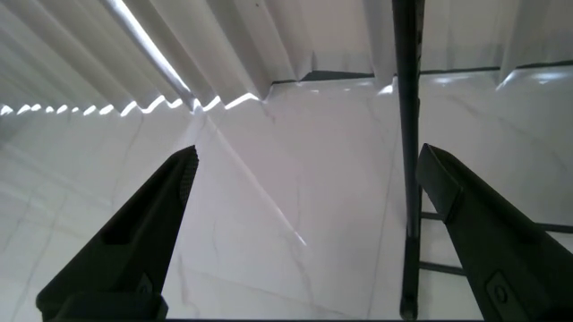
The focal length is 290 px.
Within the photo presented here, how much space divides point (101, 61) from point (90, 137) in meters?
0.461

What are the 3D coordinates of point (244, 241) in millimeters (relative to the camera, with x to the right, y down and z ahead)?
(-130, 261, 966)

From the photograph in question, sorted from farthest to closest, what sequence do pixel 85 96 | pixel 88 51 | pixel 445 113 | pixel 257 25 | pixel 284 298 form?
pixel 85 96 → pixel 88 51 → pixel 257 25 → pixel 445 113 → pixel 284 298

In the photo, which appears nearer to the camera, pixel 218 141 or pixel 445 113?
pixel 445 113

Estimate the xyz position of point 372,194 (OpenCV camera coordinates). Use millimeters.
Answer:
(275, 97, 908)

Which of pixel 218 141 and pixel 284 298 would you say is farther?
pixel 218 141

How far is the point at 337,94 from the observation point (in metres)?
1.210

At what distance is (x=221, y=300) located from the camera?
0.883m

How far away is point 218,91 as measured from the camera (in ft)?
4.536

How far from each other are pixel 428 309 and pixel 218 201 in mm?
747

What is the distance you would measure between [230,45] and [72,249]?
3.520 feet

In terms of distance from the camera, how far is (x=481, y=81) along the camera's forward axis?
40.05 inches

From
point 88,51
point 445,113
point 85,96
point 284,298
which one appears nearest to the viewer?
point 284,298

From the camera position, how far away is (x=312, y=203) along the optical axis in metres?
0.962

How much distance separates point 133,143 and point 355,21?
1.187 metres

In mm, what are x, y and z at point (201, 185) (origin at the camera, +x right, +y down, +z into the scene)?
(-329, 89, 1168)

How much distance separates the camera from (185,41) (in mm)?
1199

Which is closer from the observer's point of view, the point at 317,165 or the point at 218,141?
the point at 317,165

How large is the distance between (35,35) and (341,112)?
5.017 feet

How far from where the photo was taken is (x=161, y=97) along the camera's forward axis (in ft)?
5.226

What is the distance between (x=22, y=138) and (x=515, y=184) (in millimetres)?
2649

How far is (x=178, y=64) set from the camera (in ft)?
4.291

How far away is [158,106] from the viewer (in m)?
1.583
